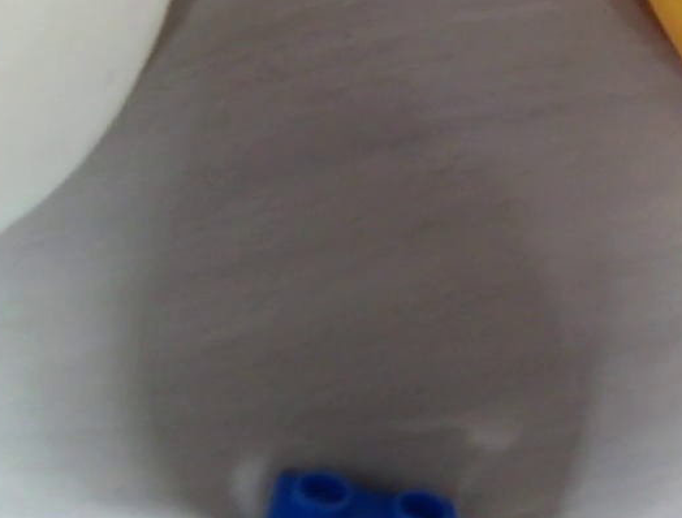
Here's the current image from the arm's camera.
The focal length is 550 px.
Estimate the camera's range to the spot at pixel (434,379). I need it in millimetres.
80 millimeters
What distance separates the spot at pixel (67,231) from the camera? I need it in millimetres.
78 millimeters
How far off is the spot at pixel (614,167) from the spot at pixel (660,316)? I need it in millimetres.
25 millimeters
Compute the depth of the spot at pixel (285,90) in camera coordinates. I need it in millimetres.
69 millimeters
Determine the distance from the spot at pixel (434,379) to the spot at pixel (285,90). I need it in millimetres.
46 millimeters
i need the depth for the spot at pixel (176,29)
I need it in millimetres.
68 millimeters
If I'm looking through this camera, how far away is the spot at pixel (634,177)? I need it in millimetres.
68 millimeters
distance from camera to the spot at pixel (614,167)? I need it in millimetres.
68 millimeters
